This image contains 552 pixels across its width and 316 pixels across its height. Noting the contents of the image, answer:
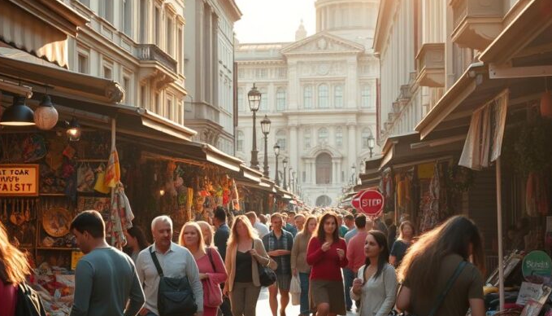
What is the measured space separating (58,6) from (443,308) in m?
3.59

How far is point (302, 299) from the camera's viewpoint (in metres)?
19.0

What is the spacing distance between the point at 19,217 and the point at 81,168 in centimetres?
95

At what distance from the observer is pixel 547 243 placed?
558 inches

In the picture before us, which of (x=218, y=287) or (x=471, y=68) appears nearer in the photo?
(x=471, y=68)

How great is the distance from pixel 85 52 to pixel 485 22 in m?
15.0

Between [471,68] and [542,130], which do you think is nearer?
[471,68]

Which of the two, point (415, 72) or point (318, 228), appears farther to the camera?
point (415, 72)

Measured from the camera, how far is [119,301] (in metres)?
7.73

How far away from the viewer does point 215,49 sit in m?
61.9

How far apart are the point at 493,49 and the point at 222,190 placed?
18123 millimetres

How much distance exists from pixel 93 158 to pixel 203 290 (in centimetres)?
273

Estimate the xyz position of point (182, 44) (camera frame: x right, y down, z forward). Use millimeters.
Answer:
(-4051, -4914, 47464)

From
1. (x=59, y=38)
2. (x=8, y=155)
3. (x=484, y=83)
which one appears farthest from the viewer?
(x=8, y=155)

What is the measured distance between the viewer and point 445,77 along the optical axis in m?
27.6

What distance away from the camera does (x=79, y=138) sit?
13.2 meters

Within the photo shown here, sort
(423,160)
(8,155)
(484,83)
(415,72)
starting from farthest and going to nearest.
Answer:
(415,72) > (423,160) > (8,155) > (484,83)

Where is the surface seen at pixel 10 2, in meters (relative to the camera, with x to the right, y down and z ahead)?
(-1.80, -1.05, 7.40)

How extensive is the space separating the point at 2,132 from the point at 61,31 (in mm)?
4433

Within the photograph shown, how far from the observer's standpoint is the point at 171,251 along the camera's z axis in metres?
10.1

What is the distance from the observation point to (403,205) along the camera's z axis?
28.8 metres

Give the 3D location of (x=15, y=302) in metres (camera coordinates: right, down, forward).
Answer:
(-1.45, 0.80, 6.09)

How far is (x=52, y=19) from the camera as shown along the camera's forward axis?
8.16 m
